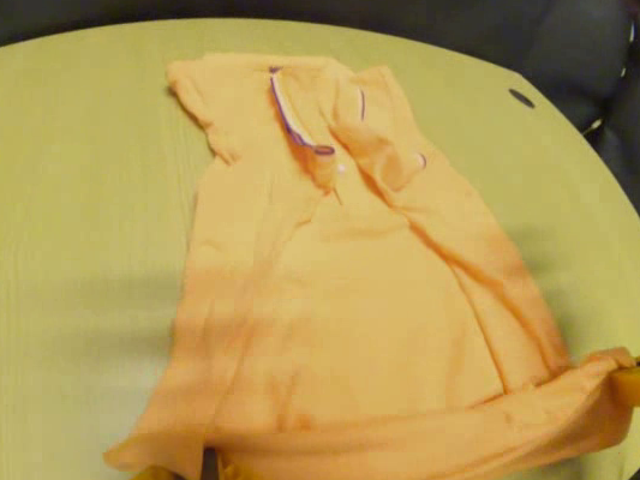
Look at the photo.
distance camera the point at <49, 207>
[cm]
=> 24.8 cm.
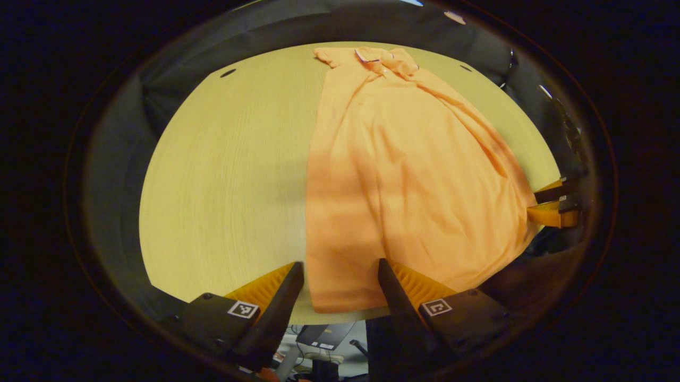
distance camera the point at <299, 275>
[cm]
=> 12.5 cm.
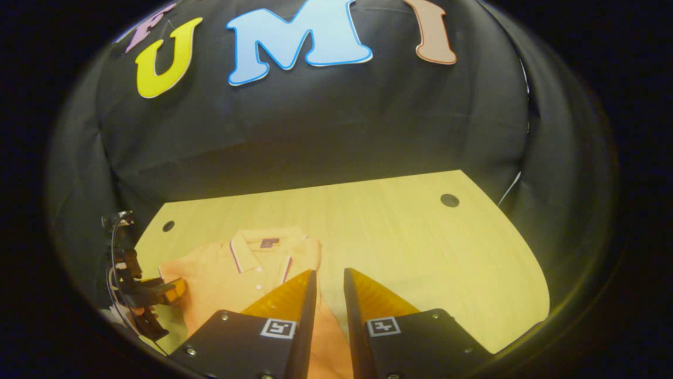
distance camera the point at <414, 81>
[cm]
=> 39.9 cm.
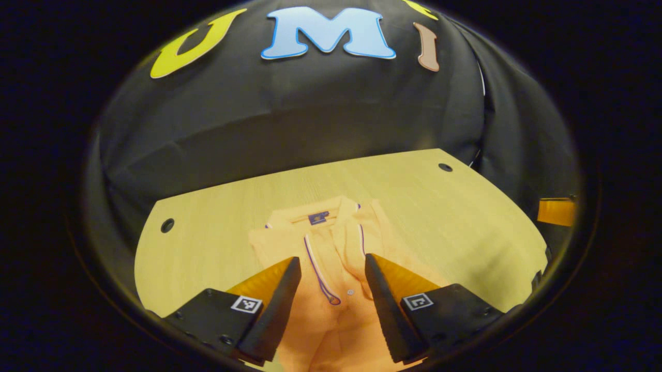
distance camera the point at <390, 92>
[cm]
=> 41.2 cm.
